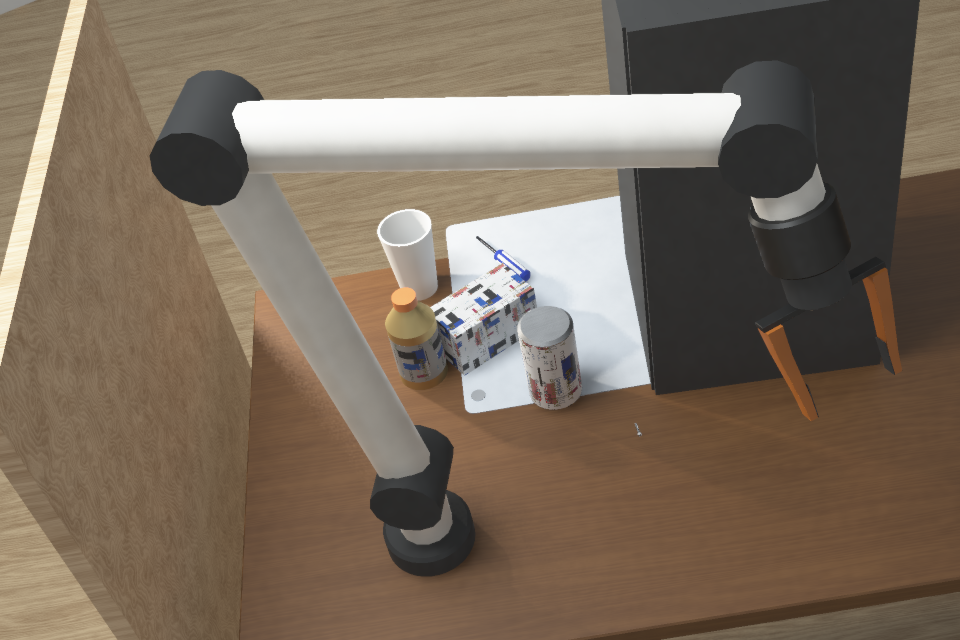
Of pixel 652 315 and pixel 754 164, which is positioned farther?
pixel 652 315

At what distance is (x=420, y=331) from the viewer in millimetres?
1550

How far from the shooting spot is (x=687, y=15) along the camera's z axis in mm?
1189

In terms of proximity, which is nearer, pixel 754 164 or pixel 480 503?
pixel 754 164

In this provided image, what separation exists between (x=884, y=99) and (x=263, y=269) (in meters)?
0.627

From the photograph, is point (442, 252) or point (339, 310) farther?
point (442, 252)

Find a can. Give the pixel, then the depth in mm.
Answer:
(550,357), 1488 mm

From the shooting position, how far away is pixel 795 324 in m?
1.477

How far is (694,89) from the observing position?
4.050 feet

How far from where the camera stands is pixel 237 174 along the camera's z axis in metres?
1.028

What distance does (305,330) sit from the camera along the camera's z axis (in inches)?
46.28

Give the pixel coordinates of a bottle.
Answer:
(415, 341)

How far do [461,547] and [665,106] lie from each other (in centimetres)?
59.7

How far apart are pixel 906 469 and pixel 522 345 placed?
45.4cm

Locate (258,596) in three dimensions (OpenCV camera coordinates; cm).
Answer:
(-24.9, 31.1, 143.8)

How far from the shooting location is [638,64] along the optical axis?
1.211 m

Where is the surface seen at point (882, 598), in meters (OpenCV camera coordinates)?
(0.422, 0.292, 1.337)

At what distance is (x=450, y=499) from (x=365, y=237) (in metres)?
1.709

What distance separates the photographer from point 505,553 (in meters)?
1.428
